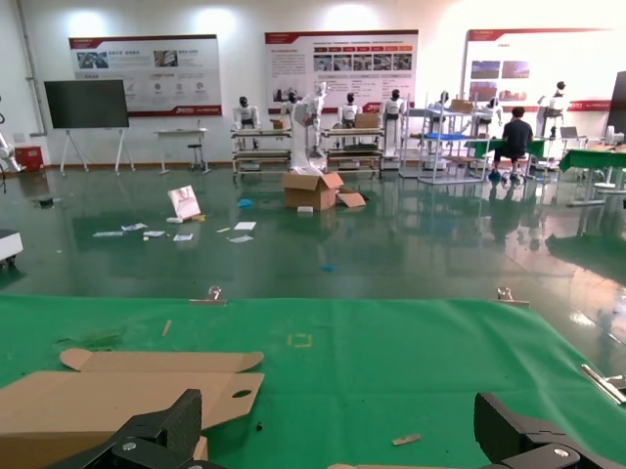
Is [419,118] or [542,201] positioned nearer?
[542,201]

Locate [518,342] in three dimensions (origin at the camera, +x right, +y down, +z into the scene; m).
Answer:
(0.329, 0.171, 0.614)

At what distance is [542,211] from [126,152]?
7.020 meters

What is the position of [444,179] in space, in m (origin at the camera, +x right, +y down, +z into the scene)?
(2.072, -0.923, 6.130)

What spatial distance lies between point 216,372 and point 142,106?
7.791m

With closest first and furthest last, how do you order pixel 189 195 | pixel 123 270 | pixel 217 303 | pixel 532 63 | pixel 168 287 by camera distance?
1. pixel 217 303
2. pixel 168 287
3. pixel 123 270
4. pixel 189 195
5. pixel 532 63

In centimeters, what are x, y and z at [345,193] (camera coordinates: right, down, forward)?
(37.1, -52.1, 466.5)

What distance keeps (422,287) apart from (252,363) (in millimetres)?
2285

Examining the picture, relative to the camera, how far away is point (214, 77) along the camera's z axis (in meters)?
7.158

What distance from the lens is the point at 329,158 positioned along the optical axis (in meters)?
6.742

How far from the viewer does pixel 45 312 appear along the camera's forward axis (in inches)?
28.55

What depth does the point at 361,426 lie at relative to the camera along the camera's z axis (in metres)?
0.454

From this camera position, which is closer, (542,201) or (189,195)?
(189,195)

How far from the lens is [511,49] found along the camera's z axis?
259.54 inches

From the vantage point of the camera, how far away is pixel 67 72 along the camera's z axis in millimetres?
6931

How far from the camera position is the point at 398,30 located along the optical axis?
6813 mm

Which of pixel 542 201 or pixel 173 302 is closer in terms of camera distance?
pixel 173 302

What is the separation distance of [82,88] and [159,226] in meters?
4.633

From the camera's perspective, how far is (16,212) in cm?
441.9

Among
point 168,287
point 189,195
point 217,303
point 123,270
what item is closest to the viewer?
point 217,303

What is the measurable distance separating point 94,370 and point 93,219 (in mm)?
4206

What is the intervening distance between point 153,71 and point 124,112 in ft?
3.047

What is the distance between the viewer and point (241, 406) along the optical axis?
1.419 feet
